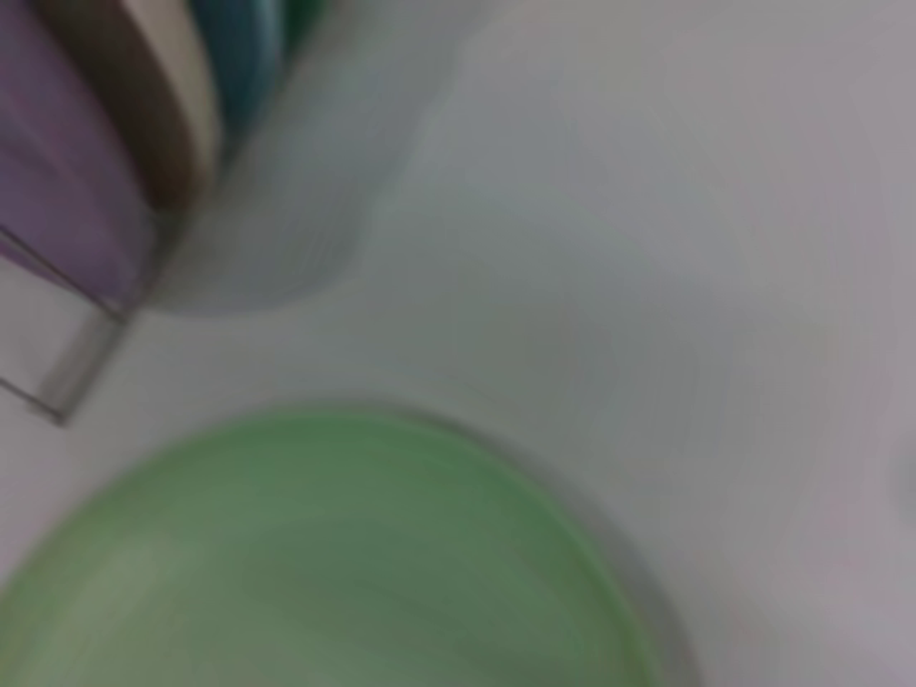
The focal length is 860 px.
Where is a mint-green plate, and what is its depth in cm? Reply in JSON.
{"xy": [317, 560], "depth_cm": 24.0}
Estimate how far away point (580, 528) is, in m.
0.23
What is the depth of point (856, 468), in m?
0.23
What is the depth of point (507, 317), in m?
0.27
